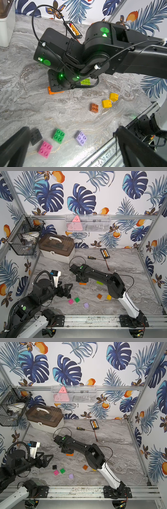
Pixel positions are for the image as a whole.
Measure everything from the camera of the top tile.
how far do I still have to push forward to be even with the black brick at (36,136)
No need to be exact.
117 mm

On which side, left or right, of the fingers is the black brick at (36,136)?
left

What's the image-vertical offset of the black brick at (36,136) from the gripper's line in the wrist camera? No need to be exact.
188 mm down

